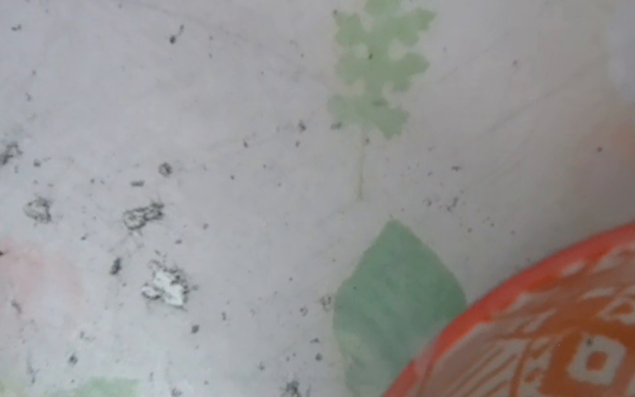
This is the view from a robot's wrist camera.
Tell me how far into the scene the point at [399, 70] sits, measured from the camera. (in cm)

Roughly 12.4 centimetres.

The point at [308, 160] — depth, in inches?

Roughly 5.0 inches from the viewpoint.

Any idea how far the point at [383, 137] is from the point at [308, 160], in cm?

Looks like 1.8 centimetres.

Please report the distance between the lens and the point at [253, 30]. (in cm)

12.8 centimetres or so.

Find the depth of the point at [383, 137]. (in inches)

Close to 4.9 inches.

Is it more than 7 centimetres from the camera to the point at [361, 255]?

Yes.

